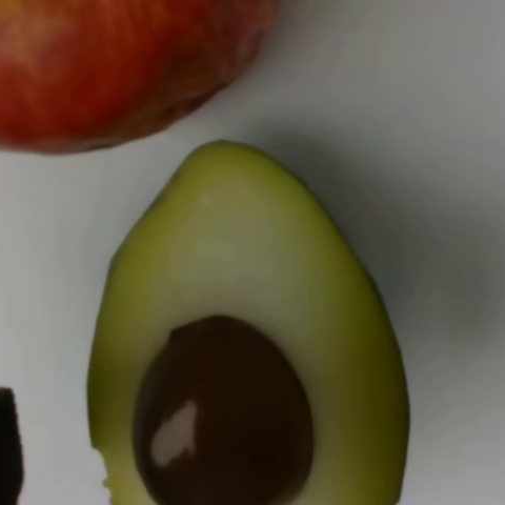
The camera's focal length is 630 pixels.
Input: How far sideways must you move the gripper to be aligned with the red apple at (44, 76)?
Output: Estimate: 29 millimetres left.
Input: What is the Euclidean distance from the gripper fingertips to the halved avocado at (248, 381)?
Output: Distance is 12 millimetres.
